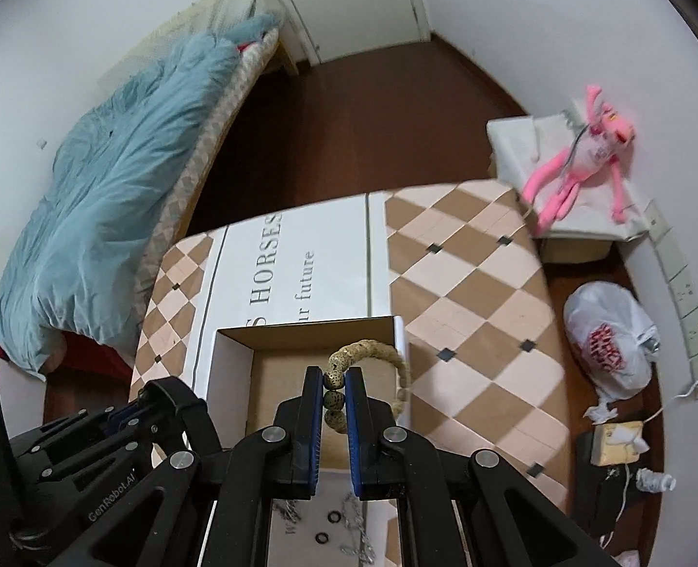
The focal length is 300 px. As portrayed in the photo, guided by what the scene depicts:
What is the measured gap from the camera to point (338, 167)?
1137 mm

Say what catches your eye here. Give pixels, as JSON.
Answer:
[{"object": "pink plush toy", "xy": [583, 163]}, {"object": "white plastic bag", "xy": [609, 343]}, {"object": "tan beaded bracelet", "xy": [383, 352]}]

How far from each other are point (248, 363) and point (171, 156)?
0.555 m

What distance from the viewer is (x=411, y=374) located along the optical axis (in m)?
0.272

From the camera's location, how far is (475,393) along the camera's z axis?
0.808 feet

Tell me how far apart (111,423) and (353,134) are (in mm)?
1341

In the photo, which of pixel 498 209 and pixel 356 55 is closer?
pixel 498 209

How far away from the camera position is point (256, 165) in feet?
4.324

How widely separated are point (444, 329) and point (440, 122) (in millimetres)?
1161

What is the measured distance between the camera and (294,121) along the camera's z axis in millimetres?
1433

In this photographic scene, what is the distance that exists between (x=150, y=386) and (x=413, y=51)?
2296 millimetres

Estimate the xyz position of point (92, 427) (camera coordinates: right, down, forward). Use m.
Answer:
(-0.155, 0.085, 0.115)

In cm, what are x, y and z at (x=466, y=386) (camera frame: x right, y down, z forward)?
(11.1, 9.4, 25.1)

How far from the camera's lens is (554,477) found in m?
0.182

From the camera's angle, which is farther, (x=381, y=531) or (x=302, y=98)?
(x=302, y=98)

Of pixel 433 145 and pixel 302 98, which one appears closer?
pixel 433 145

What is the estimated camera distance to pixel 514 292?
0.912 feet

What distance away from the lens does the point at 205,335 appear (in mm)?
362
